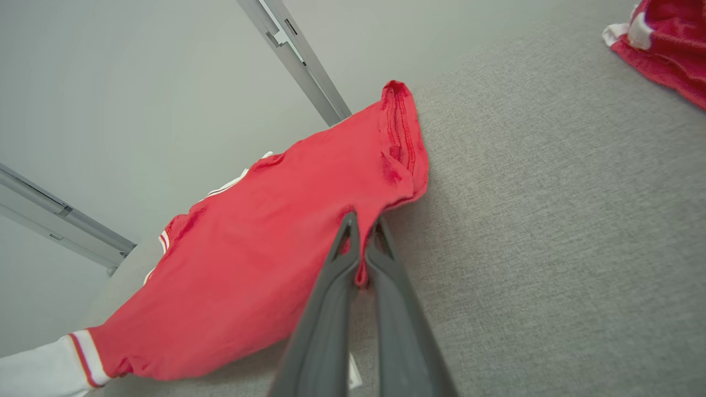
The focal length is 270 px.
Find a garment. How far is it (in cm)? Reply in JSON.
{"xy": [249, 252], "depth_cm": 27.9}
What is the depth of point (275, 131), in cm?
76.7
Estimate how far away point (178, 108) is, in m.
0.72
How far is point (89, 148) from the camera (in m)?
0.80
